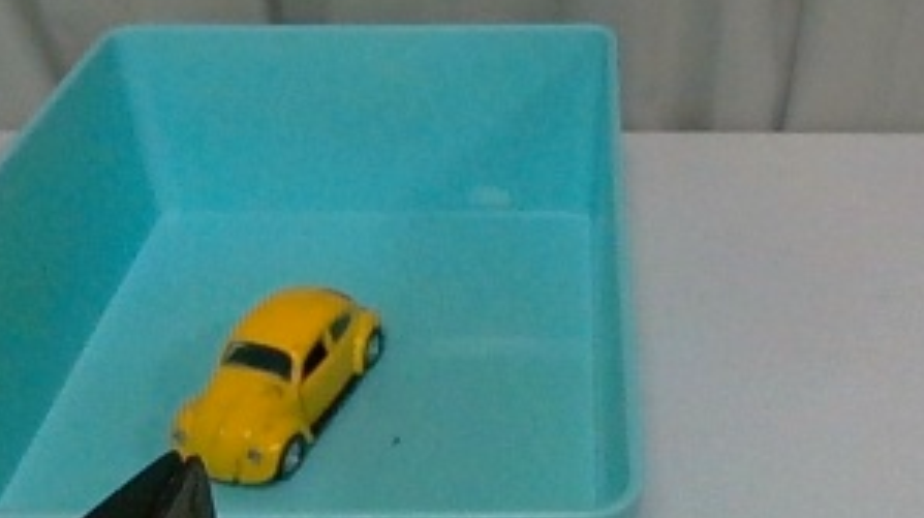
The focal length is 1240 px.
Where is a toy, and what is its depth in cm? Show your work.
Position in the image: (302, 348)
Opposite edges: (226, 346), (324, 417)
Size in pixels = √((324 - 226)² + (417 - 346)²) = 121 px
Physical size ≈ 4.5 cm
Distance = focal length · physical size / size in pixels = 1240 · 4.5 / 121 = 46.1 cm
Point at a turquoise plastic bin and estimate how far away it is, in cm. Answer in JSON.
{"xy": [94, 234], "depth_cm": 54.5}
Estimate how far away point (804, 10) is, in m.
0.63
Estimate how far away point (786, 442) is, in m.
0.49
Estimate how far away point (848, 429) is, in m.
0.50
